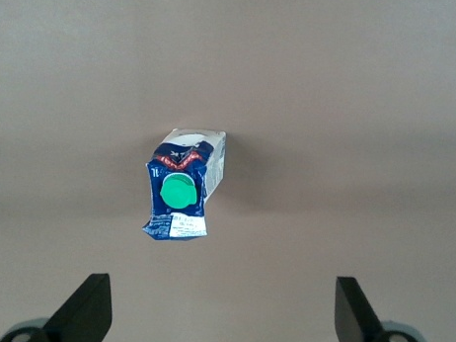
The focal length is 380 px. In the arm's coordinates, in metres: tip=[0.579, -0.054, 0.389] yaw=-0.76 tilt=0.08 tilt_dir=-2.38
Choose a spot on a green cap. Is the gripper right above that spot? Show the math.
Green cap: pixel (178, 192)
Going straight down, the gripper lands at: (242, 136)
Gap right in the image ≈ -0.058 m
Gap up in the image ≈ -0.020 m
Image right, in the arm's axes = (cos(yaw), sin(yaw)) = (cos(-0.76), sin(-0.76)) = (0.725, -0.689)
Image up, in the arm's axes = (-sin(yaw), cos(yaw)) = (0.689, 0.725)
Move = gap right * image right + gap up * image up = -0.058 * (0.725, -0.689) + (-0.020) * (0.689, 0.725) = (-0.056, 0.025) m
Goal = tip + move = (0.579, -0.054) + (-0.056, 0.025) = (0.523, -0.029) m
Distance to move = sqrt((-0.056)^2 + 0.025^2) = 0.061 m
Lined up (within 0.02 m)? 0.061 >= 0.02, so no
